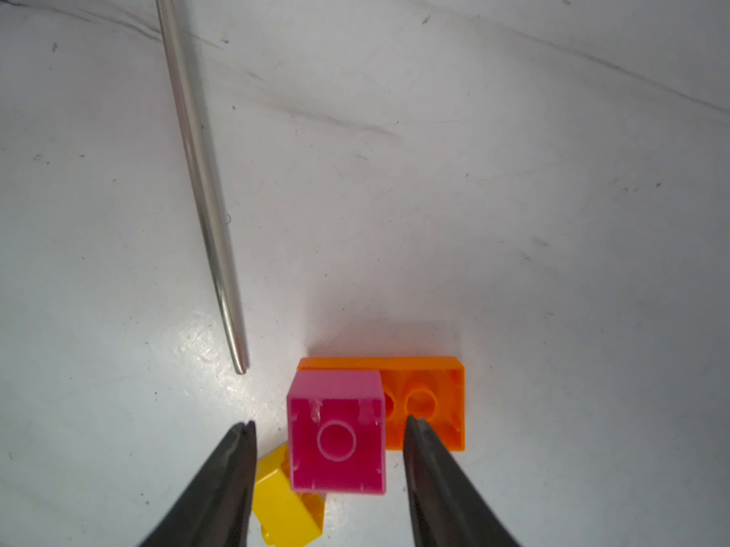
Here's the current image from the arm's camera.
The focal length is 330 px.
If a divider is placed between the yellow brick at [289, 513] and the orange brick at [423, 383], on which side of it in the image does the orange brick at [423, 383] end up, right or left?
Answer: Right
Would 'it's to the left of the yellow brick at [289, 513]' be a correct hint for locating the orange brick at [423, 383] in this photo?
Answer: No
